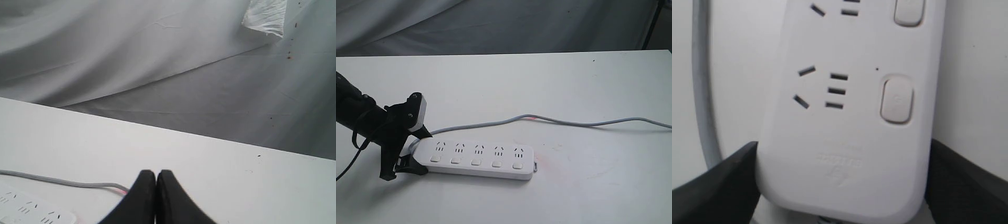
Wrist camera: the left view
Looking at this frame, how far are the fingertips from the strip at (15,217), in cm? That's about 32.2 cm.
